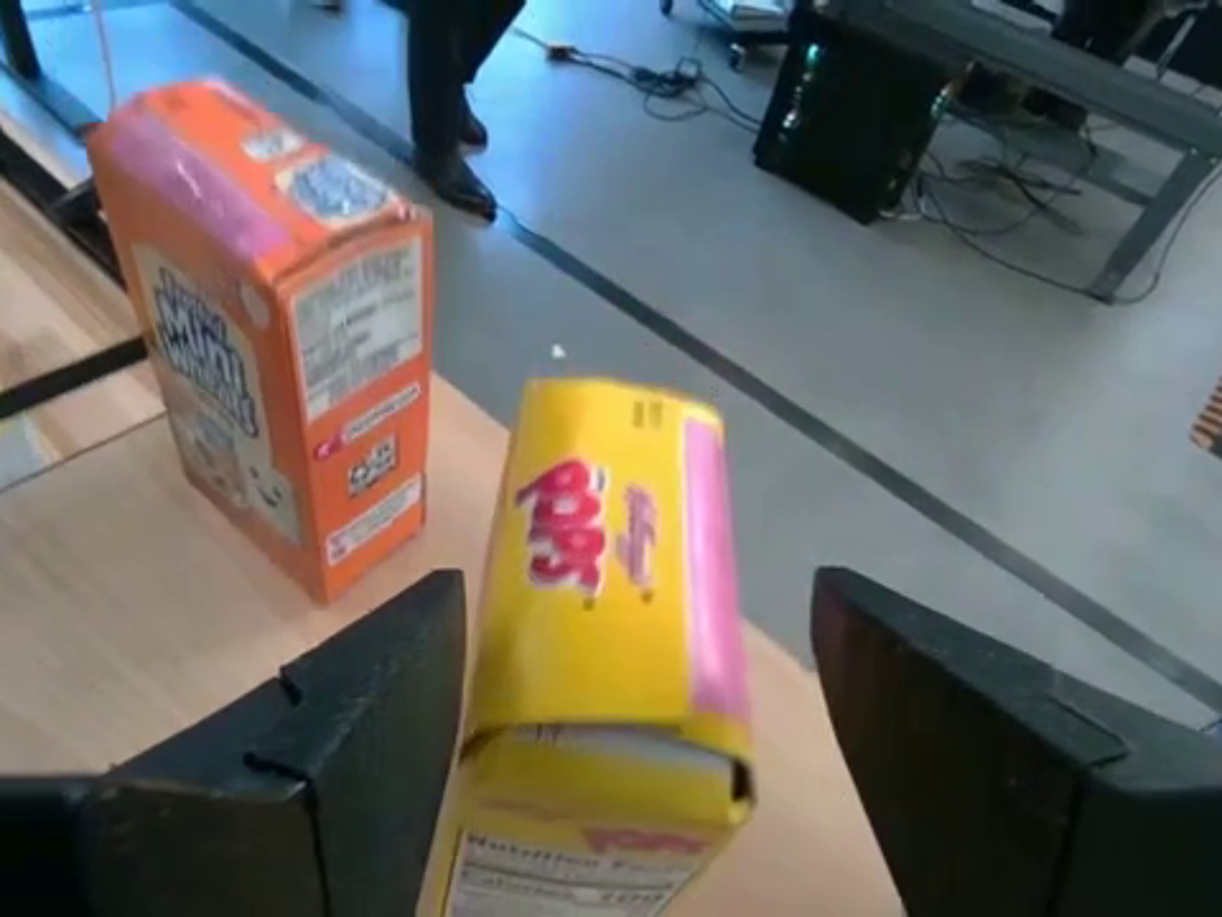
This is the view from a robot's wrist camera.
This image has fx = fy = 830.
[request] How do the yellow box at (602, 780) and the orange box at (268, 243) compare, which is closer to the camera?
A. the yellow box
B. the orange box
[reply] A.
